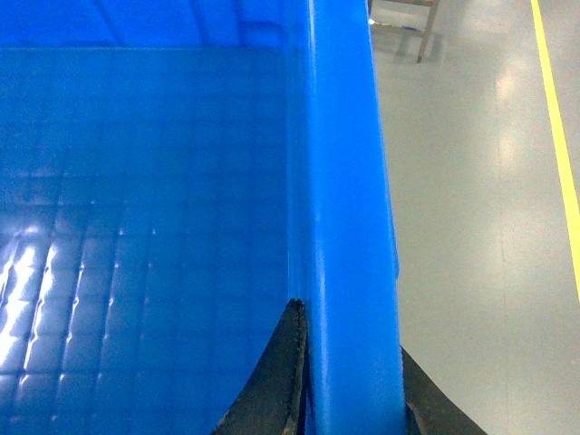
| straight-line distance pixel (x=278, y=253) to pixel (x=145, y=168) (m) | 0.109 |
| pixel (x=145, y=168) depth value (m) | 0.246 |
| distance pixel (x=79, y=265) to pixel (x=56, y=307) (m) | 0.027 |
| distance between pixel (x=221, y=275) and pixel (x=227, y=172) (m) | 0.070 |
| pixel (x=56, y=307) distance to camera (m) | 0.220 |
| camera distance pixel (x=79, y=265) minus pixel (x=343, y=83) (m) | 0.148 |
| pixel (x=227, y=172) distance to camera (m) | 0.245 |
